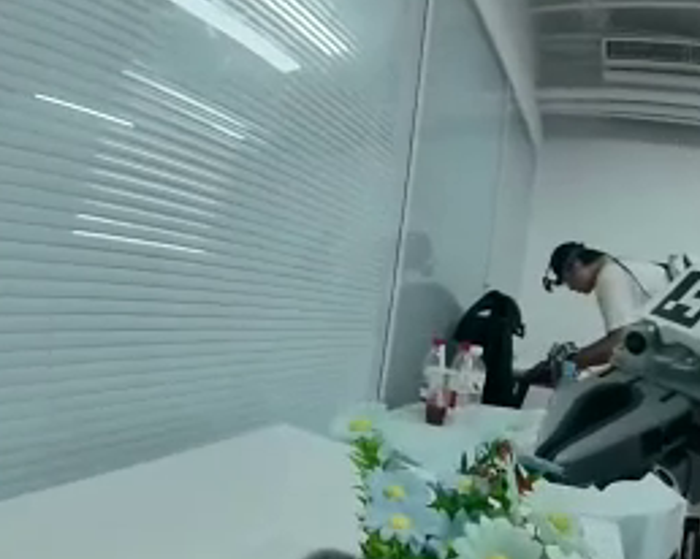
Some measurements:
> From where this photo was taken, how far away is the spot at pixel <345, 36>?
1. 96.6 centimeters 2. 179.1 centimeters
1. 96.6 centimeters
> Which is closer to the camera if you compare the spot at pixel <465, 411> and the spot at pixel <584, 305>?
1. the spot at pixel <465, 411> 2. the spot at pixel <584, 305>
1. the spot at pixel <465, 411>
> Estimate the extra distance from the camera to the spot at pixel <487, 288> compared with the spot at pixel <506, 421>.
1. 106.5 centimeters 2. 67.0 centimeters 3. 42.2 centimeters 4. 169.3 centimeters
1. 106.5 centimeters
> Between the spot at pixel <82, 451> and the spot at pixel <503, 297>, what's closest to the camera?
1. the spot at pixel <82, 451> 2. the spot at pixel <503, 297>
1. the spot at pixel <82, 451>
